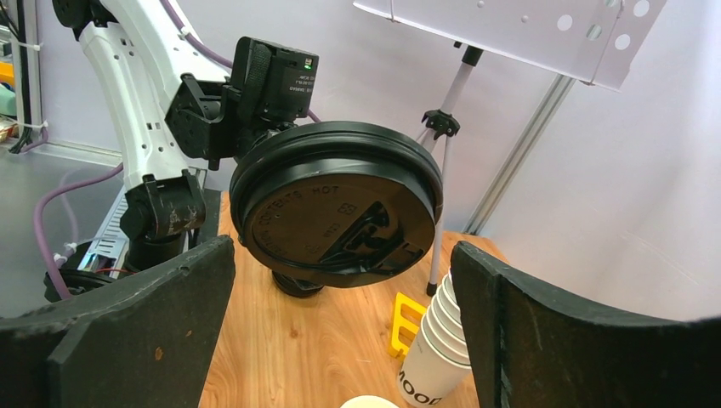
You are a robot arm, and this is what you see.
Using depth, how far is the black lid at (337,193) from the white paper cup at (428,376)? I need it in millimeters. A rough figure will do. 396mm
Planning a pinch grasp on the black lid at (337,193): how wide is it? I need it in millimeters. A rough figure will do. 81mm
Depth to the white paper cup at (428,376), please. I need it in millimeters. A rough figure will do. 445mm
